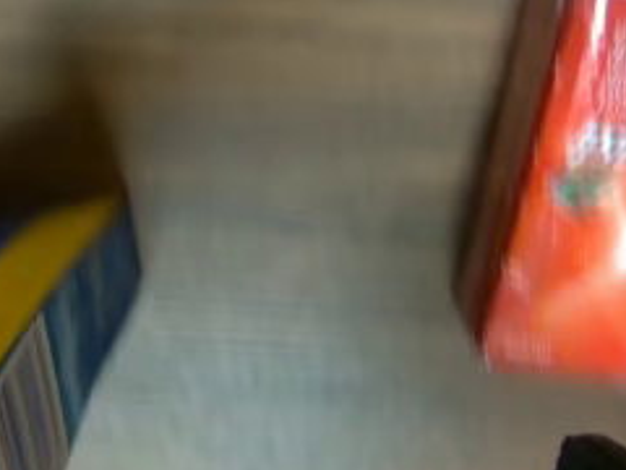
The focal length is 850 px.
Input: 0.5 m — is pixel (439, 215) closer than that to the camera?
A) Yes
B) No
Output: A
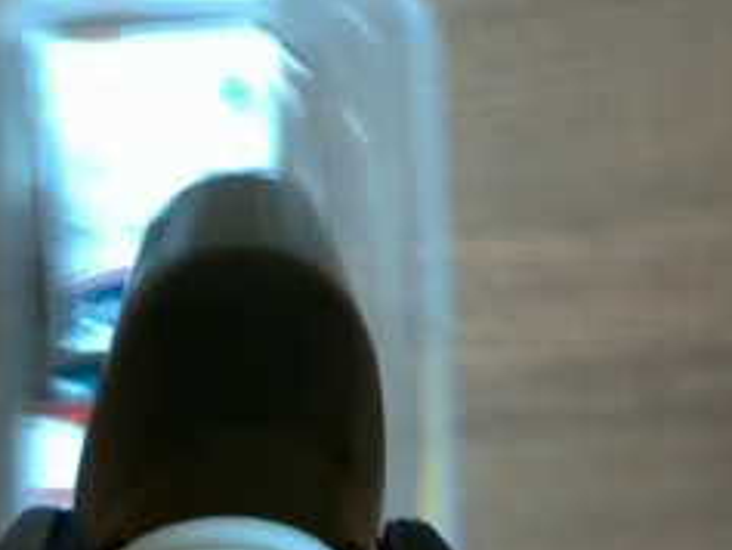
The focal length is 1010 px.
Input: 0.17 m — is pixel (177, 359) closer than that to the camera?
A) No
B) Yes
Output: B
